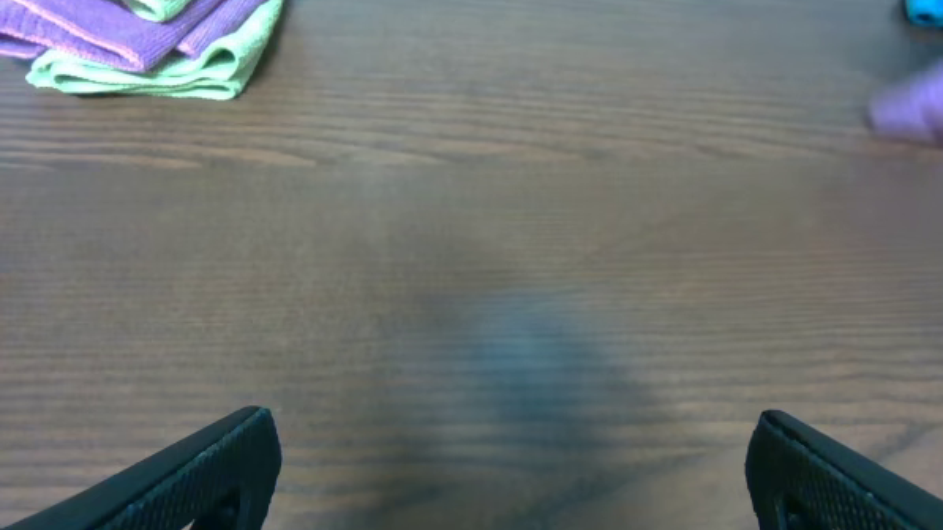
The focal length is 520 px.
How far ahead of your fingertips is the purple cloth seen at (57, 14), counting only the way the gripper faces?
239 mm or so.

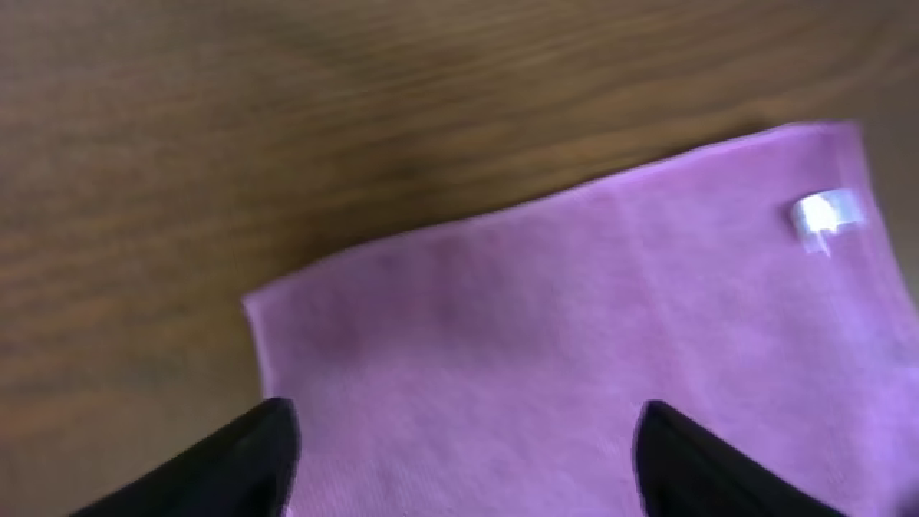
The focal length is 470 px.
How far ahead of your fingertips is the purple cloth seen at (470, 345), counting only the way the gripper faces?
89 mm or so.

